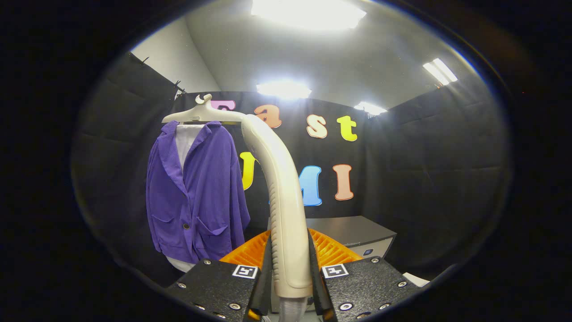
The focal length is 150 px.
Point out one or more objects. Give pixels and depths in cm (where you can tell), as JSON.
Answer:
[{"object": "white garment", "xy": [185, 141], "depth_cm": 40.1}, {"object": "black cloth wall", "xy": [428, 178]}]

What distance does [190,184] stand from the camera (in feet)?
1.208

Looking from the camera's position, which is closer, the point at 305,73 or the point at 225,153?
the point at 225,153

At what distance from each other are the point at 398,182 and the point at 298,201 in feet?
3.234

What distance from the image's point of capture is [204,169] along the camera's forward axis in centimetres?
38.1

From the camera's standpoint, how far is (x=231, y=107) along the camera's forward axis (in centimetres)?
98.3

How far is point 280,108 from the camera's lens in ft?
3.546

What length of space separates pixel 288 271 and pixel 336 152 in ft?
3.482

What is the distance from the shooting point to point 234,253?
0.276 feet

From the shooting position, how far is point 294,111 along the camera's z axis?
109.4cm

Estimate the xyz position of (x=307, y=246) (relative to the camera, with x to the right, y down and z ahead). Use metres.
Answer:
(0.013, 0.073, 0.100)

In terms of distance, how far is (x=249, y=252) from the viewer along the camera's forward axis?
0.090 meters

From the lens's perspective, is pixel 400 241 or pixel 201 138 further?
pixel 400 241

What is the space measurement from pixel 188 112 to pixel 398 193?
4.128 feet

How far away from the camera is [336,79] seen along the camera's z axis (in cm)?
229.9

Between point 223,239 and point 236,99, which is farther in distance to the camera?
point 236,99

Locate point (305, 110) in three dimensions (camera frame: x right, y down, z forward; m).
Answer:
(0.118, -0.523, 1.111)

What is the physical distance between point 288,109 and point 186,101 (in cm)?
96.6
